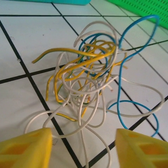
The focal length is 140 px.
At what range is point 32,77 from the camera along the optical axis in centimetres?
13.9

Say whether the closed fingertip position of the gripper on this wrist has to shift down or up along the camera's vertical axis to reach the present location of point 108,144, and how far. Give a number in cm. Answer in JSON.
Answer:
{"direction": "down", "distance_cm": 2.1}

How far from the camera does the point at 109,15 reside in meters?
0.307

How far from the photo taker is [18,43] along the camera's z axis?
158 mm

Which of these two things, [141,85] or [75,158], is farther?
[141,85]

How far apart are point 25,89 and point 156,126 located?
0.152m

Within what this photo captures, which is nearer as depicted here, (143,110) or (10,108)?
(10,108)

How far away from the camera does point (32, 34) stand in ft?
0.578

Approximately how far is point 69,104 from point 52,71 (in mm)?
43

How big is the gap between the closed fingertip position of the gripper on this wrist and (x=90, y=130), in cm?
3.7

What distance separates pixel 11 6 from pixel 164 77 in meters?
0.265

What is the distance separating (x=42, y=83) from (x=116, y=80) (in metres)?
0.096

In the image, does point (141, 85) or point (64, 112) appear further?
point (141, 85)

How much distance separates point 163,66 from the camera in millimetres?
262

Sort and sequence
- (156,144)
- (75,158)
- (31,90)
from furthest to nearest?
(31,90)
(75,158)
(156,144)

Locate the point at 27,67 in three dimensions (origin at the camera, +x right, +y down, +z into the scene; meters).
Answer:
(-0.059, -0.017, 0.144)

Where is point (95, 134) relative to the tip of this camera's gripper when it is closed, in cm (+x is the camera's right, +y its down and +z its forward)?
(1.1, 1.2, 3.4)

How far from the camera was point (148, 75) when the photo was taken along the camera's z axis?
8.85 inches

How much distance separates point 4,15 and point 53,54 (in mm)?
86

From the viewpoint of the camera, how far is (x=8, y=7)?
190mm

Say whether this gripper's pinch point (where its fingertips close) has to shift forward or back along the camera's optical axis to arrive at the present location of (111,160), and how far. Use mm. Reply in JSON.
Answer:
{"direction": "forward", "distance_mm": 25}

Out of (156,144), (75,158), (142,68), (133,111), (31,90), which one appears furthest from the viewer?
(142,68)

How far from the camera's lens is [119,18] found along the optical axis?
0.319 m

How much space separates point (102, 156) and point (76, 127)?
3.3cm

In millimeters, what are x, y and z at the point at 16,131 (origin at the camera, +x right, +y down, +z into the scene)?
(-52, 37, 105)

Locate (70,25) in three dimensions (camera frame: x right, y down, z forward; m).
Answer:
(-0.022, -0.095, 0.223)

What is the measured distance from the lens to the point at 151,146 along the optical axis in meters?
0.072
